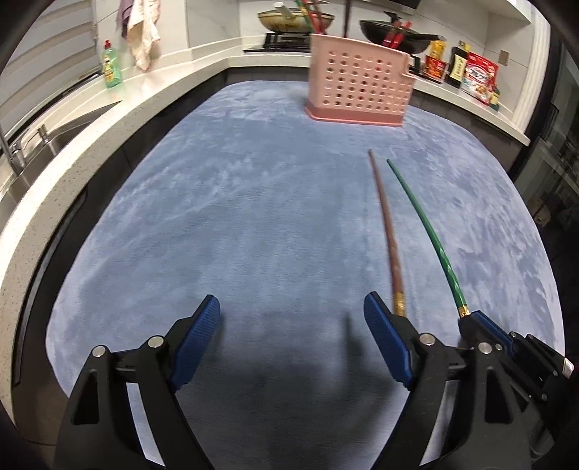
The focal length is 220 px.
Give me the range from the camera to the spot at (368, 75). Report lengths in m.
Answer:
I'd estimate 0.259 meters.
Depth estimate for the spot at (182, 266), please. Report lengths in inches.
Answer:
Looks like 6.4 inches.
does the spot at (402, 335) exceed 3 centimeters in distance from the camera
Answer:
Yes.
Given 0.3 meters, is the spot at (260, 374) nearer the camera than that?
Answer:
Yes.
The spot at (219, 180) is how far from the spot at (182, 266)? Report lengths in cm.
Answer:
That's roughly 10.4 centimeters.
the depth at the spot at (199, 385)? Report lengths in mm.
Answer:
Its depth is about 111 millimeters.
